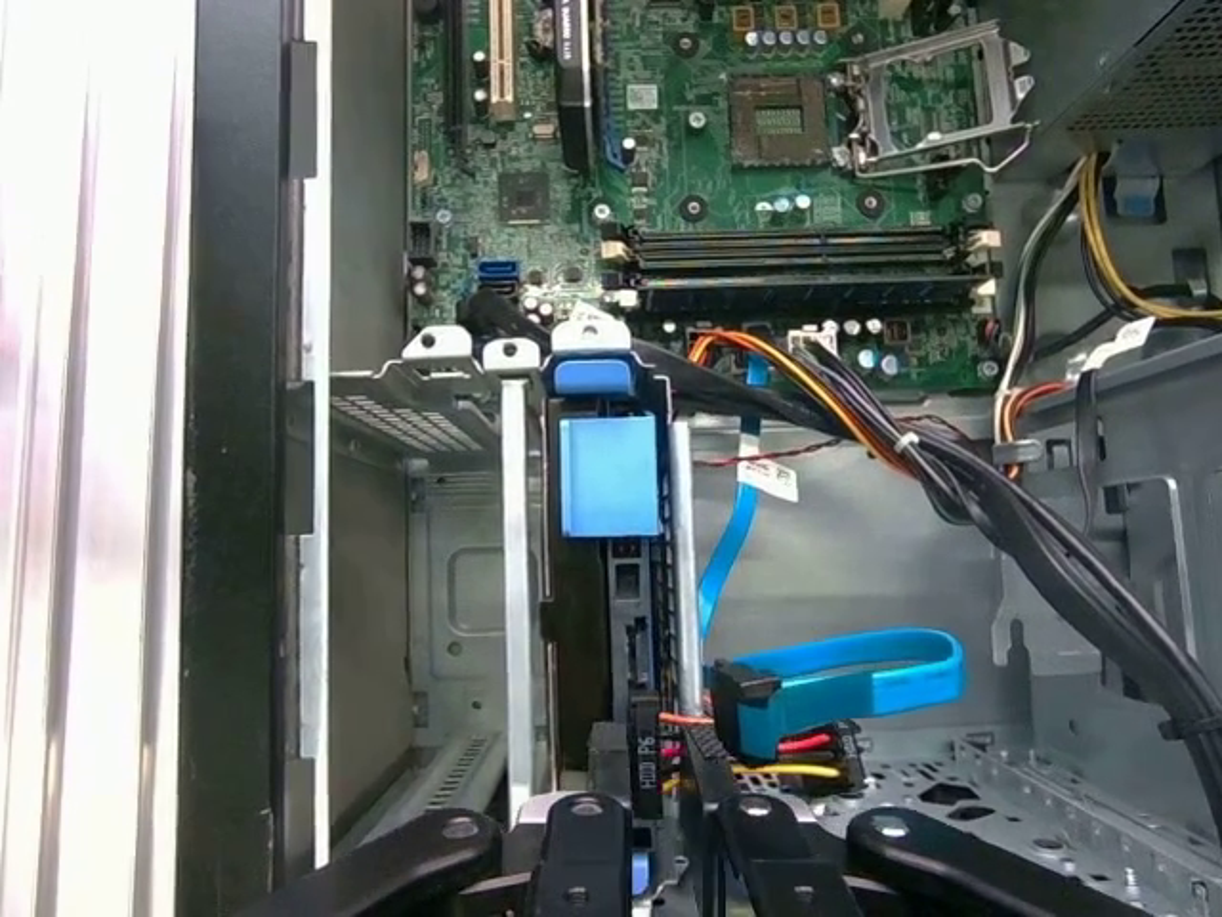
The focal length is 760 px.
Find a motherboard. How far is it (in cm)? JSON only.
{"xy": [673, 167], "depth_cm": 32.6}
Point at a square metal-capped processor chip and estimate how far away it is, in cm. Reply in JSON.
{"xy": [778, 113], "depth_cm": 32.7}
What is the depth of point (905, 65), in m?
0.327
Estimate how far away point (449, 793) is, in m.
0.230
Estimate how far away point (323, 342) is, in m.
0.163
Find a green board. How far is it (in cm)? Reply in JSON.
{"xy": [676, 65], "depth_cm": 33.1}
